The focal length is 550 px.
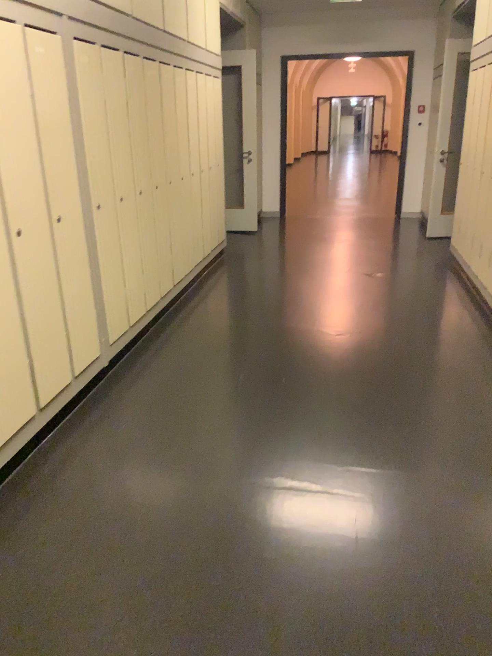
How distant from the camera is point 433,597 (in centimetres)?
167

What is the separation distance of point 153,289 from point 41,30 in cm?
185

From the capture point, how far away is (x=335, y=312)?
161 inches

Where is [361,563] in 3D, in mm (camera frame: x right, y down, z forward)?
(384, 802, 1806)

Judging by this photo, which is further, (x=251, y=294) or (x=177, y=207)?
(x=251, y=294)

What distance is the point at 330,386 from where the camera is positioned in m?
2.99

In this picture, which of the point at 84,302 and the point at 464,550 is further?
the point at 84,302

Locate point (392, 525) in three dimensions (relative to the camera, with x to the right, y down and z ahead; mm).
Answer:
(531, 739, 1977)

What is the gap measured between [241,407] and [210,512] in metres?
0.81

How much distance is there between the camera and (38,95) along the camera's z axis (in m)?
2.31

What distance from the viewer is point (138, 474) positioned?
230 cm

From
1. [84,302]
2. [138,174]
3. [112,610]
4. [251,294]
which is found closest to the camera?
[112,610]

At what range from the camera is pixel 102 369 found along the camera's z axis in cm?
317

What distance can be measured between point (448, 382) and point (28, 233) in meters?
2.28

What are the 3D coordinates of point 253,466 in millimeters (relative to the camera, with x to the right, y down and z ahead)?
(37, 622, 2340)

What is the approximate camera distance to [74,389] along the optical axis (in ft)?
8.99

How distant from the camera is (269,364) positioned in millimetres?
3283

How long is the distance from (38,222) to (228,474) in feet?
4.38

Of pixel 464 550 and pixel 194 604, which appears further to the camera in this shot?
pixel 464 550

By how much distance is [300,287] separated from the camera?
15.6ft

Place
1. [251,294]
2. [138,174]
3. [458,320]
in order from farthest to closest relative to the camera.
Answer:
1. [251,294]
2. [458,320]
3. [138,174]

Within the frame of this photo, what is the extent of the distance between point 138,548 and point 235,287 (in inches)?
123

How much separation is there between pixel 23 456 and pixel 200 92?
11.8 ft
